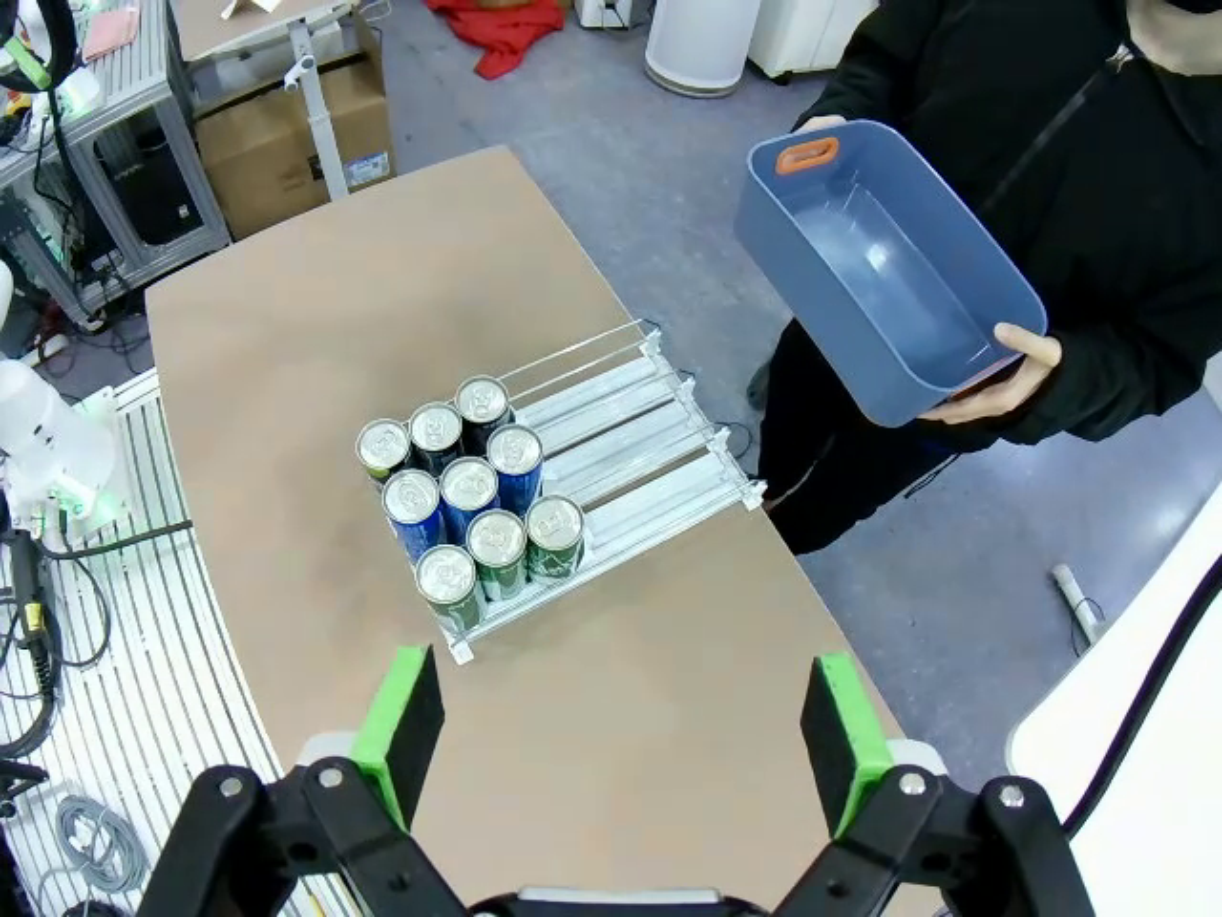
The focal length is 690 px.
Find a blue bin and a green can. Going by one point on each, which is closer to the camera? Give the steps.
Blue bin: pixel (892, 276), depth ≈ 65.7 cm
Green can: pixel (554, 520), depth ≈ 59.5 cm
Compare the depths: 59.5 < 65.7
Closer: green can
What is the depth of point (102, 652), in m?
0.734
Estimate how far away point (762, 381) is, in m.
1.839
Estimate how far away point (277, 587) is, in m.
0.680
